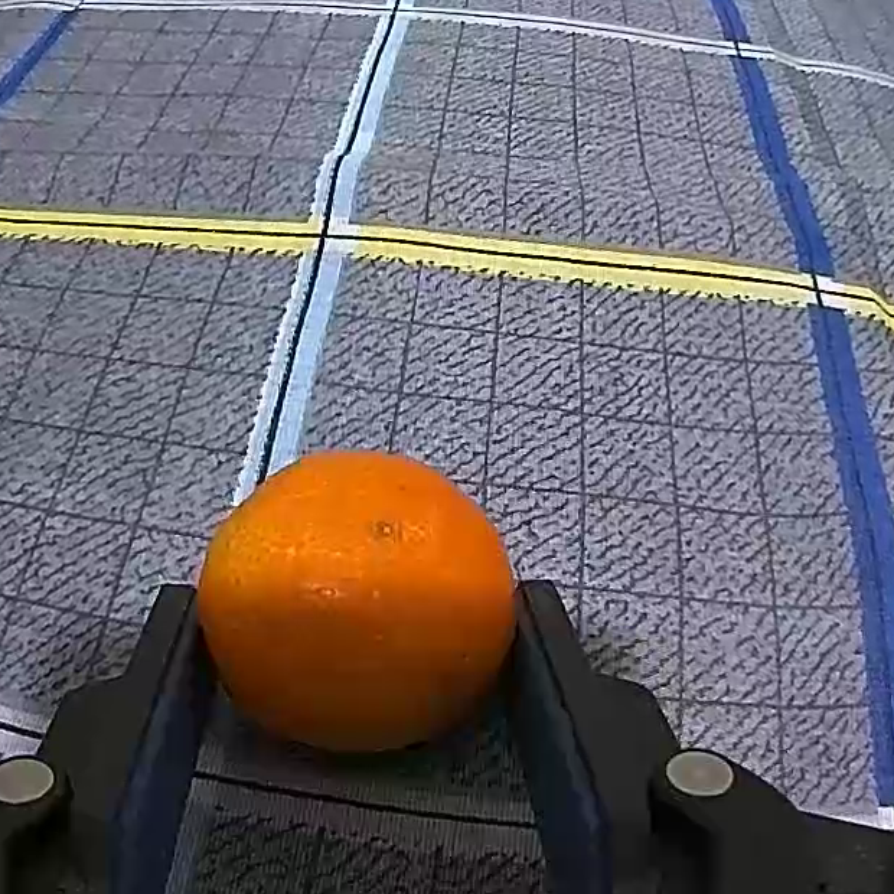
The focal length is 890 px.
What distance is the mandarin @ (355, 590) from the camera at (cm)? ~9.9 cm
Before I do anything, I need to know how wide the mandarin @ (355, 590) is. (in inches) ~1.5 in
